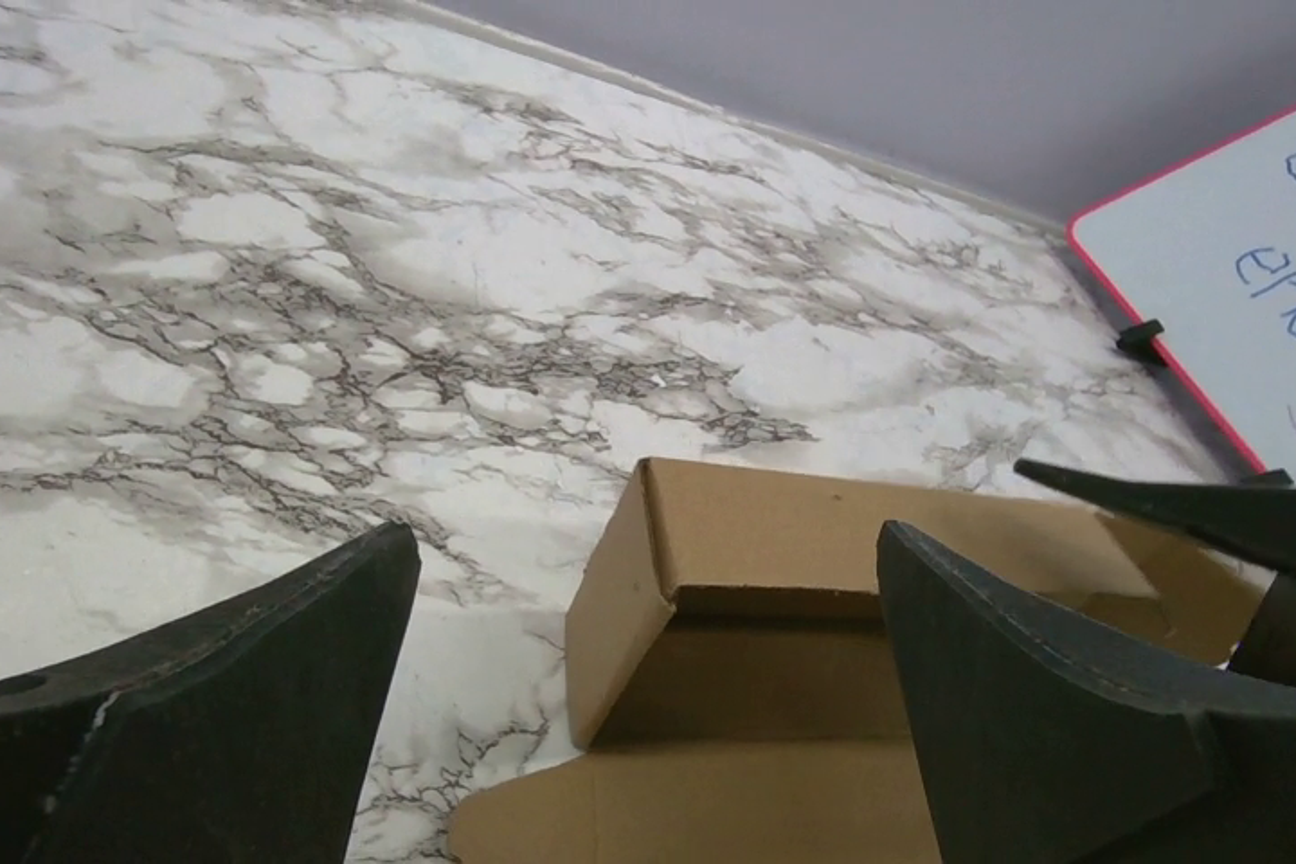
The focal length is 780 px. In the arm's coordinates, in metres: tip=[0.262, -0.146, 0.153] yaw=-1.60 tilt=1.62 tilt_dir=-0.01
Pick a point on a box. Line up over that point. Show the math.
Box: at (735, 701)
Where the gripper would land: (477, 785)
Offset right in the image ≈ 0.080 m
Offset up in the image ≈ 0.031 m
Image right, in the arm's axes = (cos(yaw), sin(yaw)) = (cos(-1.60), sin(-1.60)) = (-0.029, -1.000)
Image up, in the arm's axes = (-sin(yaw), cos(yaw)) = (1.000, -0.029)
Move = offset right × image right + offset up × image up = 0.080 × (-0.029, -1.000) + 0.031 × (1.000, -0.029) = (0.029, -0.081) m
Target = tip + move = (0.262, -0.146) + (0.029, -0.081) = (0.291, -0.227) m
Length of the move = √(0.029² + (-0.081)²) = 0.086 m
Already lined up (within 0.02 m)? 0.086 ≥ 0.02, so no
